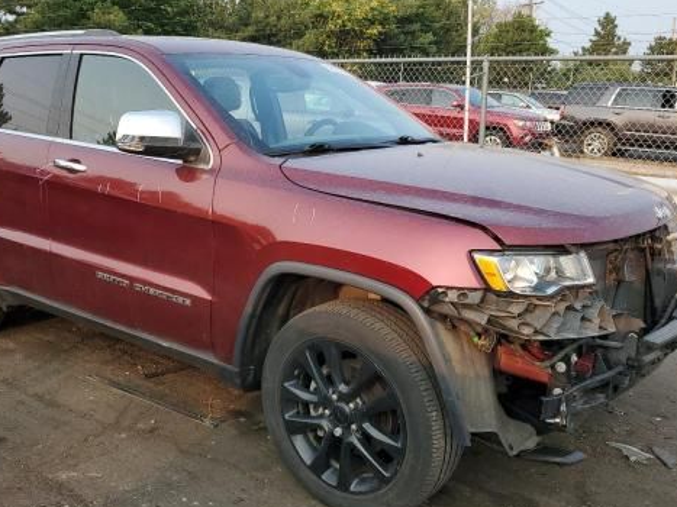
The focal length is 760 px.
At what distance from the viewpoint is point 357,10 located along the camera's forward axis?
136ft

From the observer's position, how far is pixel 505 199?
8.82ft

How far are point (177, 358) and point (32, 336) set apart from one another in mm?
1806

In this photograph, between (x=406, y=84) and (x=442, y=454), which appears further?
(x=406, y=84)

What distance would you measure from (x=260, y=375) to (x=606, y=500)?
1.54 metres

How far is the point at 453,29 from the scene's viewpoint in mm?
52068

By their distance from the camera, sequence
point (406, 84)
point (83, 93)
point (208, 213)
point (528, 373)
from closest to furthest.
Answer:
point (528, 373) → point (208, 213) → point (83, 93) → point (406, 84)

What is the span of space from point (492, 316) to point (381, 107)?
198 cm

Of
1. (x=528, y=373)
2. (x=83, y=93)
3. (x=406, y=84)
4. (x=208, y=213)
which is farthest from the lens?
(x=406, y=84)

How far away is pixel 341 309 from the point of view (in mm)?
2825

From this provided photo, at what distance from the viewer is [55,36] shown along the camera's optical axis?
4057mm

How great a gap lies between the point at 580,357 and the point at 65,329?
350 centimetres

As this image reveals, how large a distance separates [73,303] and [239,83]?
4.67 ft

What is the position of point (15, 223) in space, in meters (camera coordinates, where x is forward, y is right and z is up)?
(4.04, -1.76, 0.16)

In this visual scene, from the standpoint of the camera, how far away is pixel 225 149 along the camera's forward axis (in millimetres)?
3140

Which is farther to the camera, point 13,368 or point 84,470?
point 13,368

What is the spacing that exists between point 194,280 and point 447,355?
1.21 metres

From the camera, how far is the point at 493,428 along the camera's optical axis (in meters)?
2.58

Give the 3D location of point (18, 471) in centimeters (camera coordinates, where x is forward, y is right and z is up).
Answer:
(319, -137, -93)

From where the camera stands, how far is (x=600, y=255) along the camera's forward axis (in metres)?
2.77

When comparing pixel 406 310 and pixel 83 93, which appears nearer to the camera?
pixel 406 310

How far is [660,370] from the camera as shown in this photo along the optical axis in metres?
4.67

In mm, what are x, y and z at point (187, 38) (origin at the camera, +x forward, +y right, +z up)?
(4008, -805, 1150)
